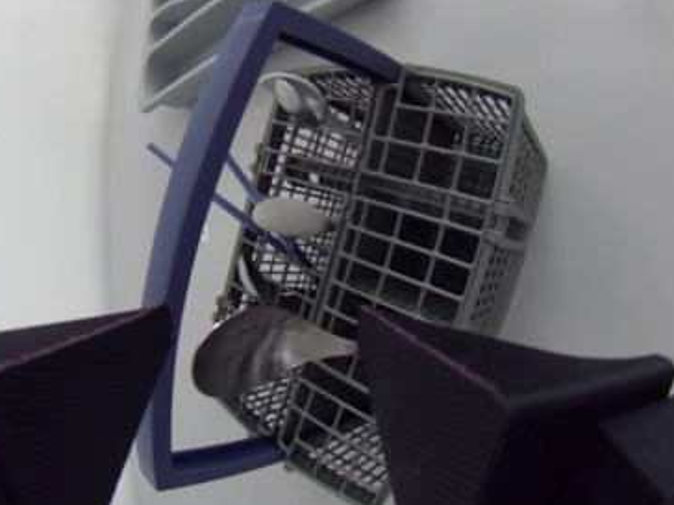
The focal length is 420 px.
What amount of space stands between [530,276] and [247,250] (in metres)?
0.188

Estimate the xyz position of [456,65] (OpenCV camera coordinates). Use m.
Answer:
(0.097, -0.143, 0.297)

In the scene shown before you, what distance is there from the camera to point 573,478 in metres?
0.046

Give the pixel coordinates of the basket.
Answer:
(452, 184)

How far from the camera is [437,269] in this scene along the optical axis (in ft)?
0.628

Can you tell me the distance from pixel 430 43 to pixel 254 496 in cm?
48.0

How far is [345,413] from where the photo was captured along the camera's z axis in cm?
21.5

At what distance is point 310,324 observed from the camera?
0.191 meters

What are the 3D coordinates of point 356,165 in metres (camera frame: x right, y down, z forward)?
(0.010, -0.043, 0.206)

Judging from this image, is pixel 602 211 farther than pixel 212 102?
Yes

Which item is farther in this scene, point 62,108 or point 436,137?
point 62,108

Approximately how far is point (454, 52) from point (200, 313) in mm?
377

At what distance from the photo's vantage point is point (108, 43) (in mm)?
684

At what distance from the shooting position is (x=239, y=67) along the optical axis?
0.410ft

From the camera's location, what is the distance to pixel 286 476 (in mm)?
380

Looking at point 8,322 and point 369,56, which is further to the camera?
point 8,322

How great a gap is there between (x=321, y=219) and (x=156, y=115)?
45.8cm

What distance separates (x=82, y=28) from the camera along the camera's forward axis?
0.634m
